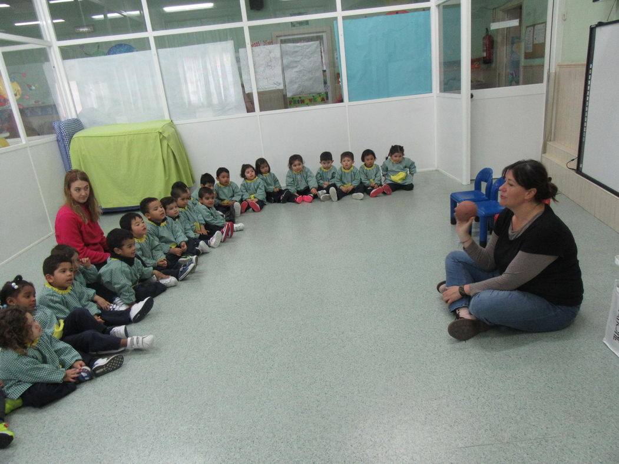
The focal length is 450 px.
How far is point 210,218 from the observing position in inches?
163

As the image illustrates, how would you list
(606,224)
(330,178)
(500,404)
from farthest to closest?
1. (330,178)
2. (606,224)
3. (500,404)

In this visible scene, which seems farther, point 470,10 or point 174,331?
point 470,10

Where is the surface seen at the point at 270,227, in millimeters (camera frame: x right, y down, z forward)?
(-370, -42, 4285)

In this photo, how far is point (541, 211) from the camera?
200cm

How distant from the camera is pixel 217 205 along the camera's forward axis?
188 inches

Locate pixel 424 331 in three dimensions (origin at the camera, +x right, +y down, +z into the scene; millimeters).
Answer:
(579, 503, 2268)

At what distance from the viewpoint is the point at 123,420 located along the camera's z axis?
74.1 inches

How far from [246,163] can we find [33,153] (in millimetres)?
2248

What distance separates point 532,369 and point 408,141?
4.18 meters

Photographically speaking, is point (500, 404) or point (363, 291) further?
point (363, 291)

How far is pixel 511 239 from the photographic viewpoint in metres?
2.15

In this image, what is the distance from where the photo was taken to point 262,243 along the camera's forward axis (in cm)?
386

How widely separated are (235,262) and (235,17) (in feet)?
10.7

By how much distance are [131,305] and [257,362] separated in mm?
1141

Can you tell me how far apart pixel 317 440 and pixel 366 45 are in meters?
4.81

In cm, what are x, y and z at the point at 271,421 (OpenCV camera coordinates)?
(-15, 75, 178)

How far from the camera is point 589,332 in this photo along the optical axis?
2.12m

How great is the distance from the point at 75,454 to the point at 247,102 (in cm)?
451

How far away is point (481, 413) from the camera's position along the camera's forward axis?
1701mm

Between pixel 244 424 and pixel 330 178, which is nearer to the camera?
pixel 244 424

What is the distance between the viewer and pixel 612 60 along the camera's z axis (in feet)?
10.2

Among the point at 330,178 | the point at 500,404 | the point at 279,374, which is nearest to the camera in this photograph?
the point at 500,404
